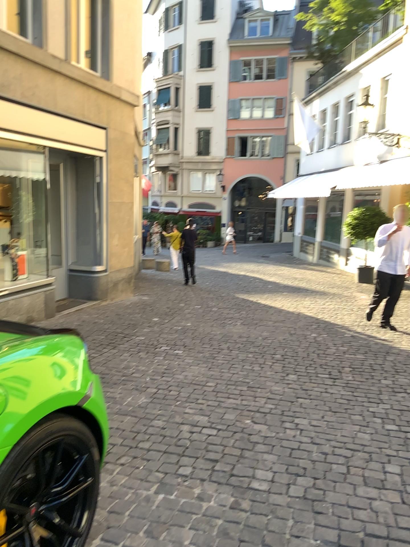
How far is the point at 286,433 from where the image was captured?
3.16 m

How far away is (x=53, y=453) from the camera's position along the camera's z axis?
1716mm

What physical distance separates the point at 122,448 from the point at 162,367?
1.49m

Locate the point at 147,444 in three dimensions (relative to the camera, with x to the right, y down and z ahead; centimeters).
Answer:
(-37, 114, 293)

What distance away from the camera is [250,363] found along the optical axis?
4.55m

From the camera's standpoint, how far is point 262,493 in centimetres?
242

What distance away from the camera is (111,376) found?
4062mm

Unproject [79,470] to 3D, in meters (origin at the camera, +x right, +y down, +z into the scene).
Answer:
(-0.52, 0.85, 1.90)

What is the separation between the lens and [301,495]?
2412 mm

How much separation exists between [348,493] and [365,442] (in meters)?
0.66

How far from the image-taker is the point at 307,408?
12.0 feet

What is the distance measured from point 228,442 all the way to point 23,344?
169 centimetres

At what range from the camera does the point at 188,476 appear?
2562 mm

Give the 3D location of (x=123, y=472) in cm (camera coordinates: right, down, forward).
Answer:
(-46, 116, 259)

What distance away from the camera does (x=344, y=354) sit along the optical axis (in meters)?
4.86
